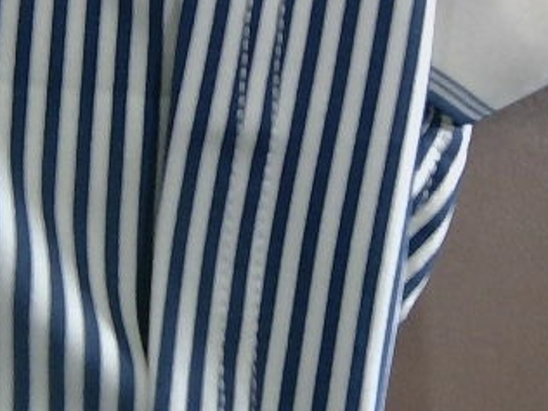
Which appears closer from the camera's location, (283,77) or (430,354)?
(283,77)

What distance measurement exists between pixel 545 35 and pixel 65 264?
4.16 inches

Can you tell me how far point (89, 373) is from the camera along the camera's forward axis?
0.149m

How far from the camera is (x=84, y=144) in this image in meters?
0.152

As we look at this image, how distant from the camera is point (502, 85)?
0.541 feet

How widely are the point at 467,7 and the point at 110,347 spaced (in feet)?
0.316

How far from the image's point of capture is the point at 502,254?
0.181m

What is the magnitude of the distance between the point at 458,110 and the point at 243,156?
0.152 ft

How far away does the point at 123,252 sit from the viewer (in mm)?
156

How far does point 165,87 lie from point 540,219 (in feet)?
0.293

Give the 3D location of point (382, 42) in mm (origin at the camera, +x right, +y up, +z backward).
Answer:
(21, 31, -152)

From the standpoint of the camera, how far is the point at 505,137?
0.589ft

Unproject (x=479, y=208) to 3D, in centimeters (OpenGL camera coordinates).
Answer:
(4.5, -0.1, -17.9)

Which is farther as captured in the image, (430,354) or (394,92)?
(430,354)

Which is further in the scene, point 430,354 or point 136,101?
point 430,354

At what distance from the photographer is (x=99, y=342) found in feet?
0.490

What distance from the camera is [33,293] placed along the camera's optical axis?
145 millimetres

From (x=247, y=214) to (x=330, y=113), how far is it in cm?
2.5

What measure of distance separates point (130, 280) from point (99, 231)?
0.037 feet

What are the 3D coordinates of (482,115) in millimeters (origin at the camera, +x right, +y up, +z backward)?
(43, 19, -168)

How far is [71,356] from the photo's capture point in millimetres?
147
